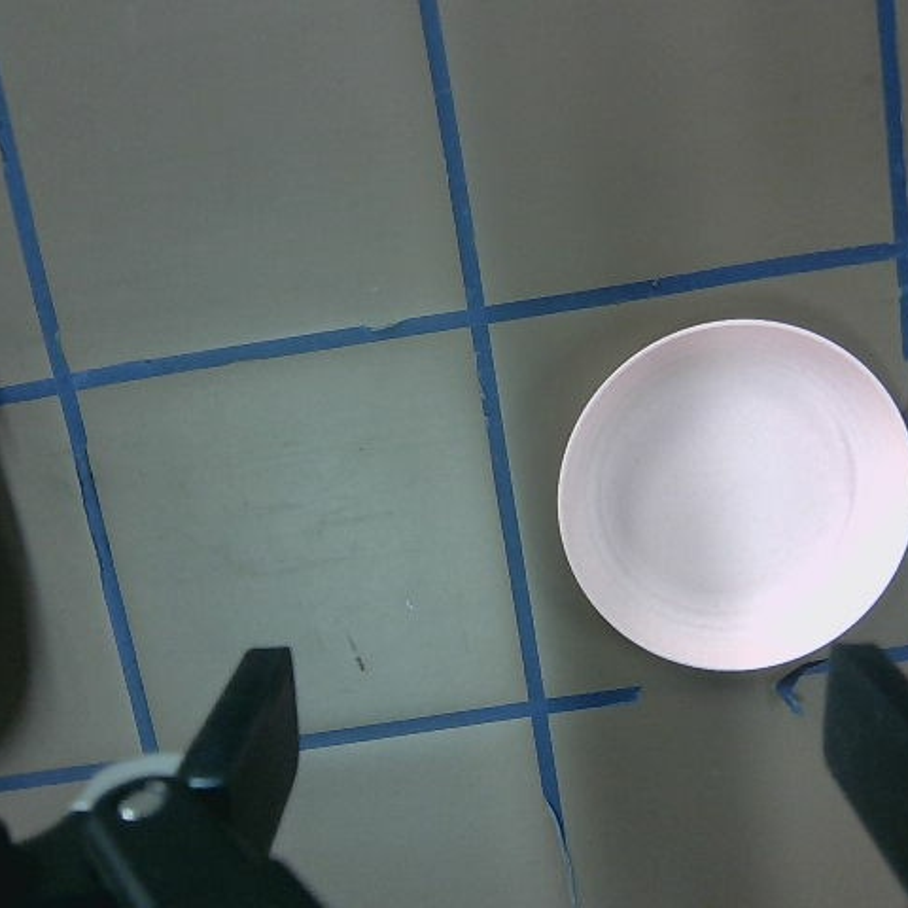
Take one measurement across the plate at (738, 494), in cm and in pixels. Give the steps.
Physical size ≈ 19.7 cm
Edge pixels: (737, 320), (737, 670)
Size in pixels = 670 − 320 = 350 px
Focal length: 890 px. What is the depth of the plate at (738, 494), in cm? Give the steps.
Distance = focal length × physical size ÷ size in pixels = 890 × 19.7 ÷ 350 = 50.1 cm
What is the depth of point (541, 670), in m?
0.529
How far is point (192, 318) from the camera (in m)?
0.494
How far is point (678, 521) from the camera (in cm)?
50.7
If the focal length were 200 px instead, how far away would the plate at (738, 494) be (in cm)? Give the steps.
Distance = focal length × physical size ÷ size in pixels = 200 × 19.7 ÷ 350 = 11.3 cm
